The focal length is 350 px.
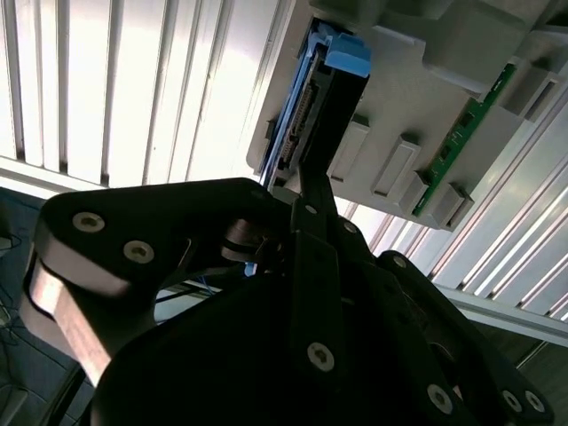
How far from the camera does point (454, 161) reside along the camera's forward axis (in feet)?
1.01

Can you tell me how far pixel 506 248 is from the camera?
36.2cm

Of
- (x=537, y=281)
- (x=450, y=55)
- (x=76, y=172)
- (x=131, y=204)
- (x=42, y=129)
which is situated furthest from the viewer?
(x=537, y=281)

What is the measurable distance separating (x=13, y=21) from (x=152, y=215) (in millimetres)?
294

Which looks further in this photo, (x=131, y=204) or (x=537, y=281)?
(x=537, y=281)

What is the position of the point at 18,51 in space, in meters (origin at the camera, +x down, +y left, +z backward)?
(-0.129, 0.215, -0.282)

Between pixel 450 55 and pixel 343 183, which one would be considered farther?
pixel 343 183

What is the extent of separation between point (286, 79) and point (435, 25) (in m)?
0.15

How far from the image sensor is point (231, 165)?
0.33m

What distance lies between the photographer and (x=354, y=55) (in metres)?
0.12

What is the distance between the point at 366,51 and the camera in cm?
12.8

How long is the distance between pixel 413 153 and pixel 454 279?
0.17 metres

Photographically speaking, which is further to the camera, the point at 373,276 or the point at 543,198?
the point at 543,198

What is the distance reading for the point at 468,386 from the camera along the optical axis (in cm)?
8.9

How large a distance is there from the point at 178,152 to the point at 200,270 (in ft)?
0.78

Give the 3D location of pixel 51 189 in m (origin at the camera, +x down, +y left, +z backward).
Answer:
(-0.022, 0.234, -0.350)

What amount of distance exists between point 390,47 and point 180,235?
0.782 ft

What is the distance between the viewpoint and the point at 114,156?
1.079ft

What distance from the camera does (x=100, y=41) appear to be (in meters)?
0.28

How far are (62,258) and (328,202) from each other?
8.8 centimetres

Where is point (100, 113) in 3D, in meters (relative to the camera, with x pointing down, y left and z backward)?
(-0.086, 0.161, -0.307)

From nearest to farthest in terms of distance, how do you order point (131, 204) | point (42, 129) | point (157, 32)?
point (131, 204) < point (157, 32) < point (42, 129)

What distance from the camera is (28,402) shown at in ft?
6.92
